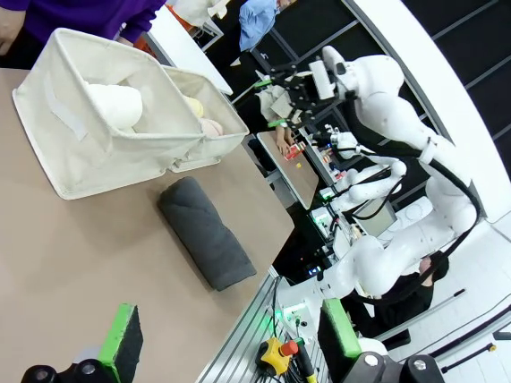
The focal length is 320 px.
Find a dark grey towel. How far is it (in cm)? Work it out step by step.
Pixel: (211, 243)
Edge pixels: (172, 185), (236, 282)
Span in the image = √((236 - 172)² + (282 - 185)²) = 116 px
Actual span ≈ 20.3 cm
Distance from the camera = focal length · actual span / span in the image = 320 · 20.3 / 116 = 56.0 cm
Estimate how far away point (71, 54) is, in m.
0.427
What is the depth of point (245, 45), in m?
3.299
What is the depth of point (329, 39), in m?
3.921
